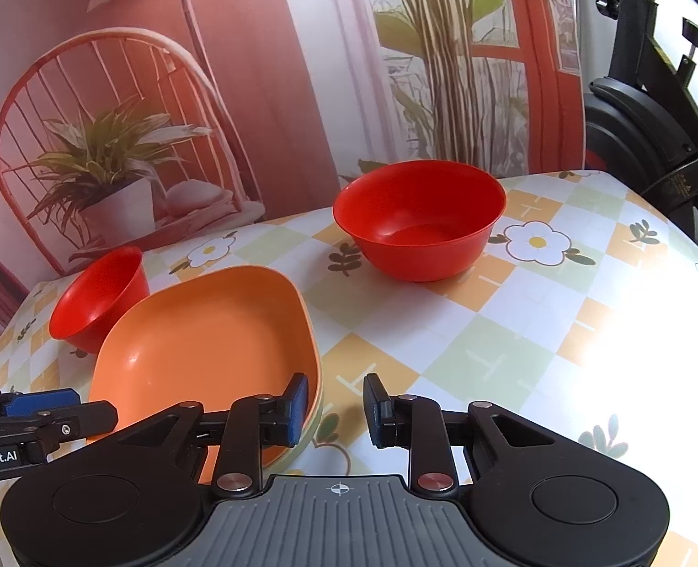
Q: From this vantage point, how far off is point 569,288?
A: 19.9 cm
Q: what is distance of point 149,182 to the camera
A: 42.0 cm
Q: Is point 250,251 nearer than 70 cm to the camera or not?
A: yes
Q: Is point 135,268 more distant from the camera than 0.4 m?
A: no
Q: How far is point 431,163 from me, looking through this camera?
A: 26.0 cm
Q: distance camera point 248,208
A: 47.5 cm
